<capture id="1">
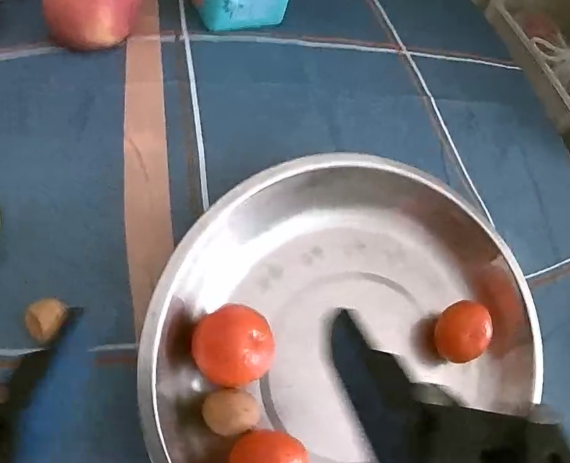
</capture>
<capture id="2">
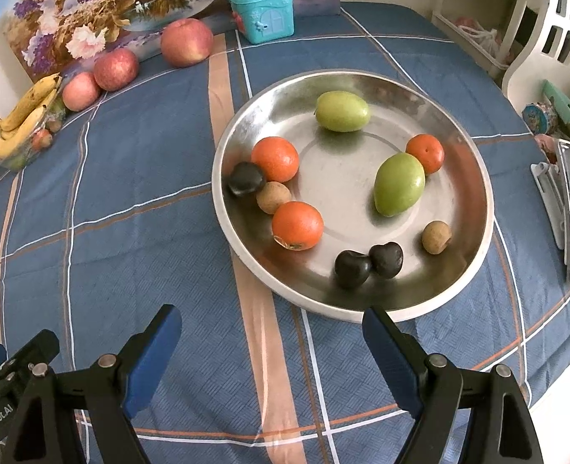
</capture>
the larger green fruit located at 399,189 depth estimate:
17.7 centimetres.
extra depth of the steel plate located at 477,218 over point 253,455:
2.8 centimetres.
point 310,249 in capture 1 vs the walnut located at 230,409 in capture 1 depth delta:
6.4 centimetres.
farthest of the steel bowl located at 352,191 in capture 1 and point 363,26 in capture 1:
Point 363,26 in capture 1.
